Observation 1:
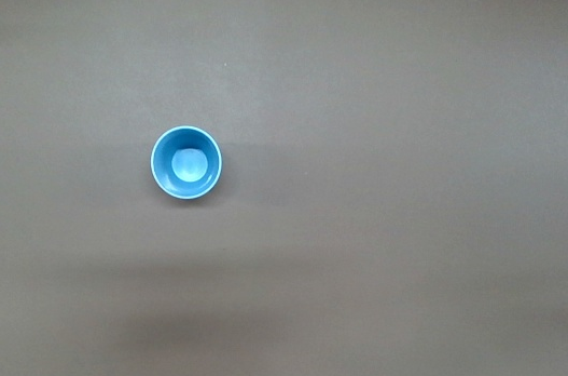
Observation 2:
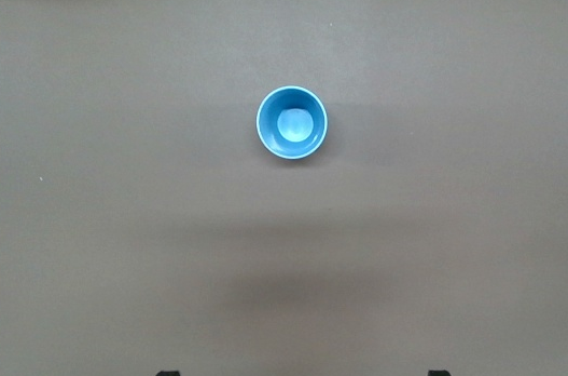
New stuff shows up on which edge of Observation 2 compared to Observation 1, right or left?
left

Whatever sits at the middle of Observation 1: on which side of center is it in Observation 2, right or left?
right

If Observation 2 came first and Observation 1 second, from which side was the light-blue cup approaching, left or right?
right

